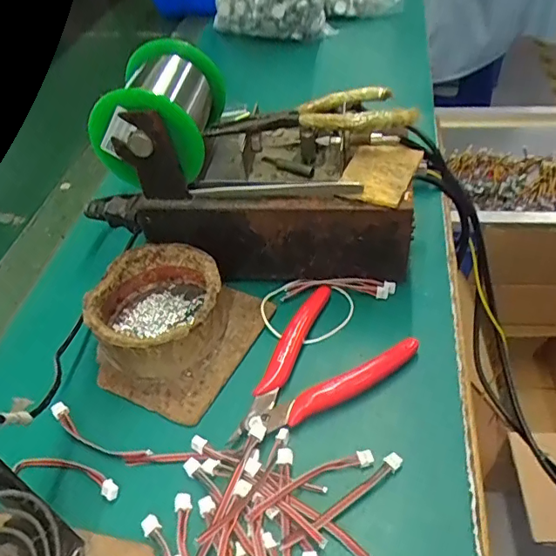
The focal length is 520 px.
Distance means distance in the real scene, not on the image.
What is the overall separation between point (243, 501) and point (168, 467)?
0.05 meters

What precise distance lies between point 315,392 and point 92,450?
0.13 meters

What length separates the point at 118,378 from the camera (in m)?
0.32

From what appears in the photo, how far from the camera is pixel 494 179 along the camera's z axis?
38.30 inches

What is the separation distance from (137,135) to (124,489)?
7.80 inches

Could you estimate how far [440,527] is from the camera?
9.90 inches

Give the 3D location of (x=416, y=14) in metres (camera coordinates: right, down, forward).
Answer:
(0.170, -0.324, 0.639)

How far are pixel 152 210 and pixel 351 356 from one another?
0.518ft

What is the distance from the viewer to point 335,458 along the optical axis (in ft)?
0.92

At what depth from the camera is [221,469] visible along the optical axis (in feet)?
0.90

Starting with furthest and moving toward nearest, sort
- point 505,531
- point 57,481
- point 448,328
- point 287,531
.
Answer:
point 505,531
point 448,328
point 57,481
point 287,531

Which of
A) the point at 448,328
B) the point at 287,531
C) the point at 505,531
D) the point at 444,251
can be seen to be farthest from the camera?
the point at 505,531

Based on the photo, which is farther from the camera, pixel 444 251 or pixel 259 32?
pixel 259 32

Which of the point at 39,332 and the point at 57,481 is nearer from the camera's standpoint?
the point at 57,481

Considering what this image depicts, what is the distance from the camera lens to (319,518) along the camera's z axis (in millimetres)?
254

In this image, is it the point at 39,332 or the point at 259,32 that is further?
the point at 259,32

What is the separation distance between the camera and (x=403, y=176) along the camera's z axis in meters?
0.32

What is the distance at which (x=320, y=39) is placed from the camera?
0.68 metres

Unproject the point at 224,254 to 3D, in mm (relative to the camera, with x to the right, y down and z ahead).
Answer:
(-37, -16, 359)

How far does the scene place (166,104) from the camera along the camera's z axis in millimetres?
297

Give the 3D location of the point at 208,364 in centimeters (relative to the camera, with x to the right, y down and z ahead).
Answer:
(-4.3, 5.4, 32.5)

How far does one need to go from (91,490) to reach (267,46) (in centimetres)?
59.6

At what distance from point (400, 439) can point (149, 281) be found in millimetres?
199
